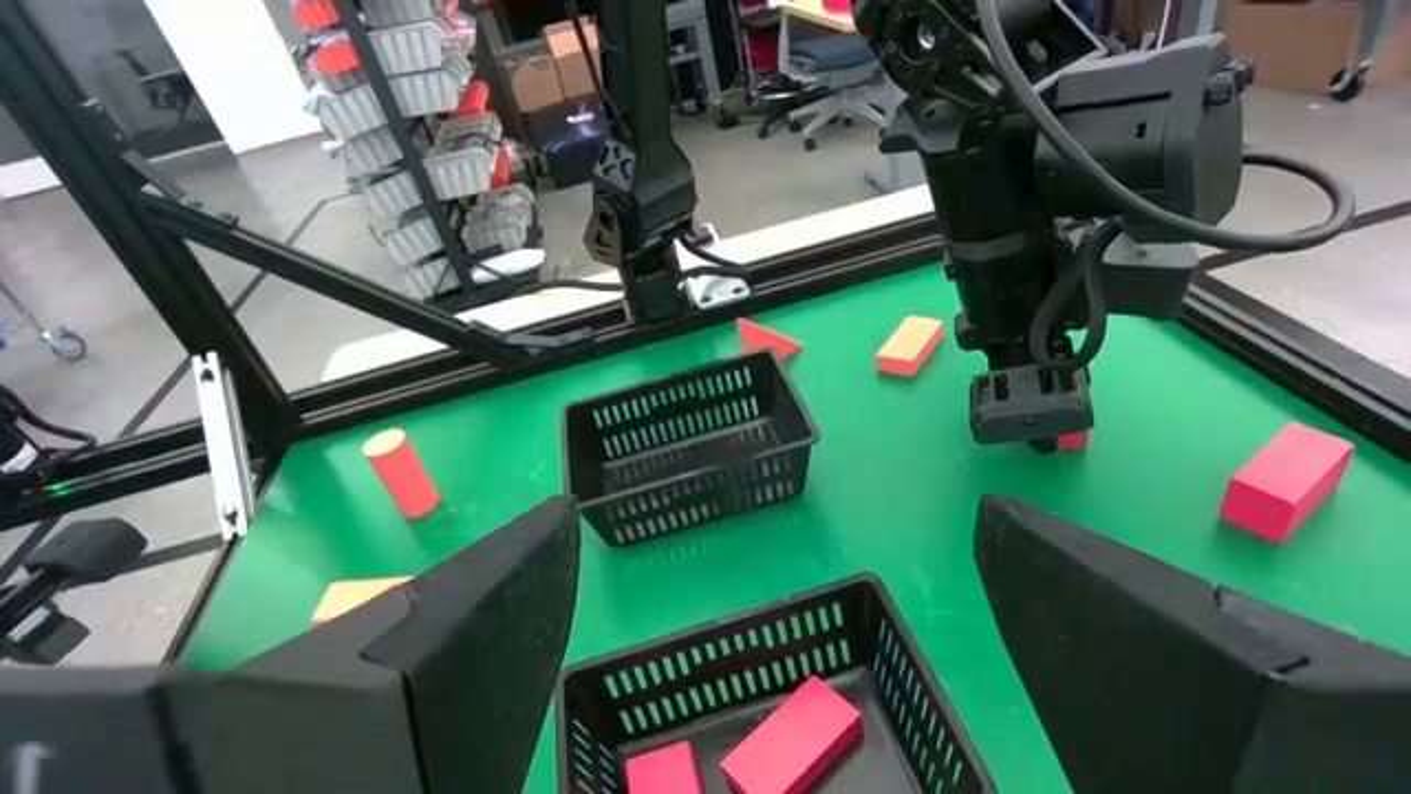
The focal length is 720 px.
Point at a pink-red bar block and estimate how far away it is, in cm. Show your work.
Position in the image: (1286, 481)
Endpoints: (1241, 528), (1329, 435)
Size in the image = sqrt((1329 - 1241)^2 + (528 - 435)^2) = 128 px
Real size: about 6.2 cm
Depth = focal length * real size / size in the image = 720 * 6.2 / 128 = 34.9 cm
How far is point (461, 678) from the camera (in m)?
0.068
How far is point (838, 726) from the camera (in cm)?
30.2
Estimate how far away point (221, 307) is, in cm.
55.2
